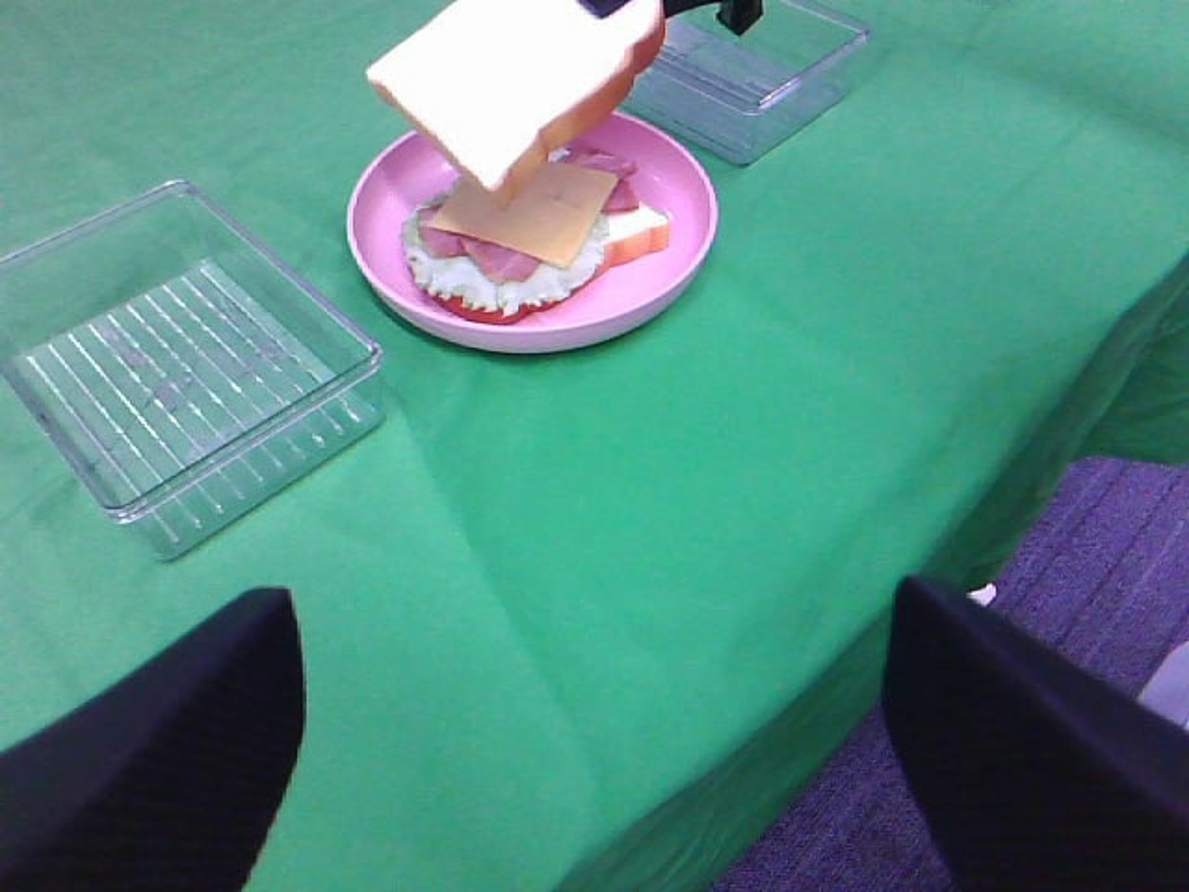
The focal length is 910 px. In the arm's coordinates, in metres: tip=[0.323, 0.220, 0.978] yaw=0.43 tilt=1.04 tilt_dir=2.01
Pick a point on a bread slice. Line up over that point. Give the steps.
Bread slice: at (506, 78)
Going straight down, the gripper lands: below the picture
Error right in the picture ≈ -0.039 m
Error up in the picture ≈ 0.340 m
Picture right, in the arm's axes = (cos(yaw), sin(yaw)) = (cos(0.43), sin(0.43)) = (0.909, 0.417)
Picture up, in the arm's axes = (-sin(yaw), cos(yaw)) = (-0.417, 0.909)
Move = error right × picture right + error up × picture up = -0.039 × (0.909, 0.417) + 0.340 × (-0.417, 0.909) = (-0.177, 0.293) m
Target = tip + move = (0.323, 0.220) + (-0.177, 0.293) = (0.146, 0.513) m
Distance to move = √((-0.177)² + 0.293²) = 0.342 m
Lined up to begin with (within 0.02 m)? 0.342 ≥ 0.02, so no
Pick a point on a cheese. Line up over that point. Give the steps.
Cheese: at (547, 222)
Going straight down, the gripper lands: below the picture
Error right in the picture ≈ -0.022 m
Error up in the picture ≈ 0.349 m
Picture right, in the arm's axes = (cos(yaw), sin(yaw)) = (cos(0.43), sin(0.43)) = (0.909, 0.417)
Picture up, in the arm's axes = (-sin(yaw), cos(yaw)) = (-0.417, 0.909)
Move = error right × picture right + error up × picture up = -0.022 × (0.909, 0.417) + 0.349 × (-0.417, 0.909) = (-0.166, 0.308) m
Target = tip + move = (0.323, 0.220) + (-0.166, 0.308) = (0.157, 0.528) m
Distance to move = √((-0.166)² + 0.308²) = 0.350 m
Lined up to begin with (within 0.02 m)? 0.350 ≥ 0.02, so no
